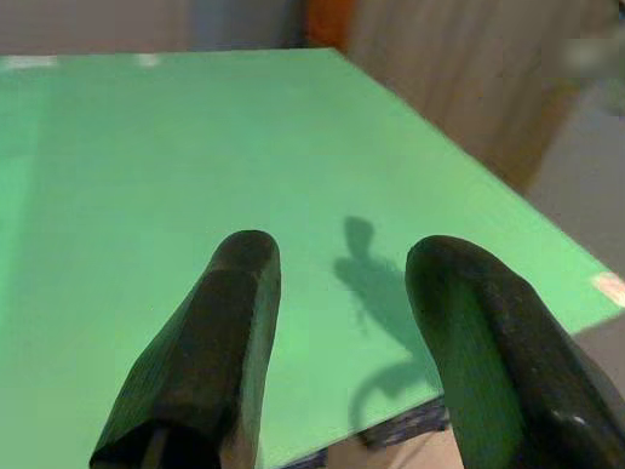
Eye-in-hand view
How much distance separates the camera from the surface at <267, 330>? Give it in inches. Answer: roughly 3.2 in
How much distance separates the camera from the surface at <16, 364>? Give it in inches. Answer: roughly 8.7 in
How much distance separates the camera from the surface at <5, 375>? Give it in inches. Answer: roughly 8.5 in
